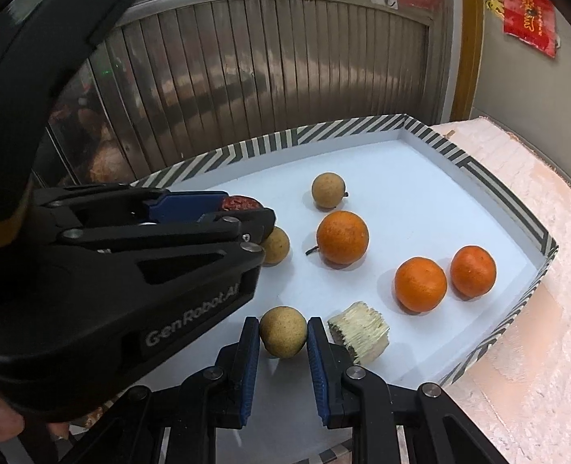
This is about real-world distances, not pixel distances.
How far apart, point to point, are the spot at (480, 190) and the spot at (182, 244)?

257 mm.

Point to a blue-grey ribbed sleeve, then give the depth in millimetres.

Not in this picture.

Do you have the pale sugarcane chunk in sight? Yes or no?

Yes.

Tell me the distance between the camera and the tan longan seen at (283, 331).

104 mm.

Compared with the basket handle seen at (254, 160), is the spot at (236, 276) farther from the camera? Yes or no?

No basket handle in view.

